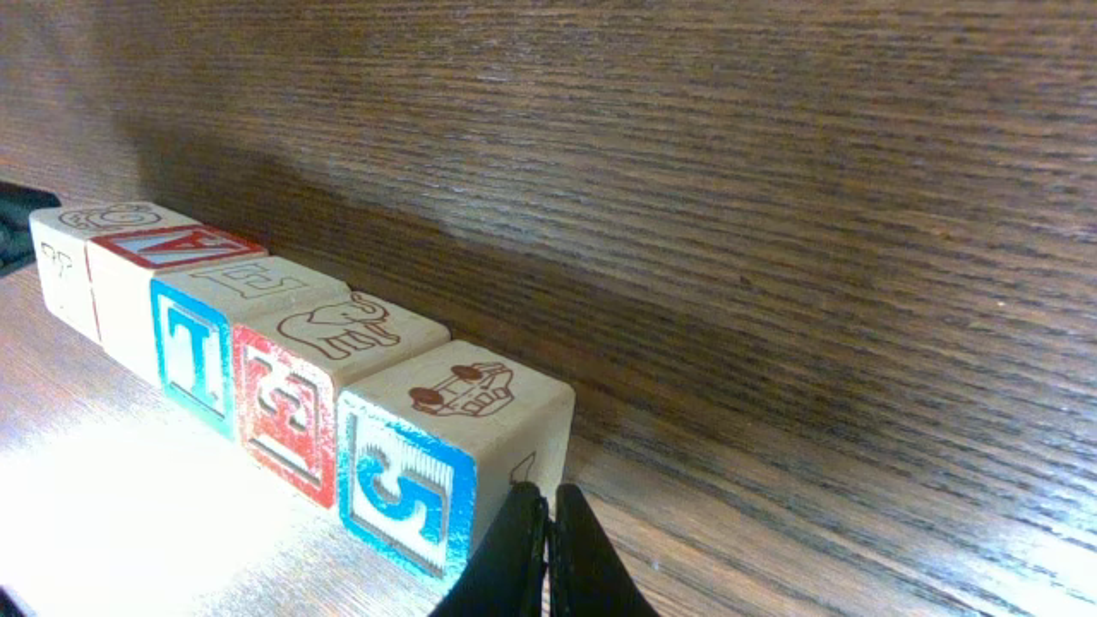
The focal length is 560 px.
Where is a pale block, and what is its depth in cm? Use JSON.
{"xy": [455, 420], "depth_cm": 8.8}
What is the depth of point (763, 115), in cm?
7.9
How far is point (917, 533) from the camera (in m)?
0.08
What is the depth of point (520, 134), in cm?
10.1
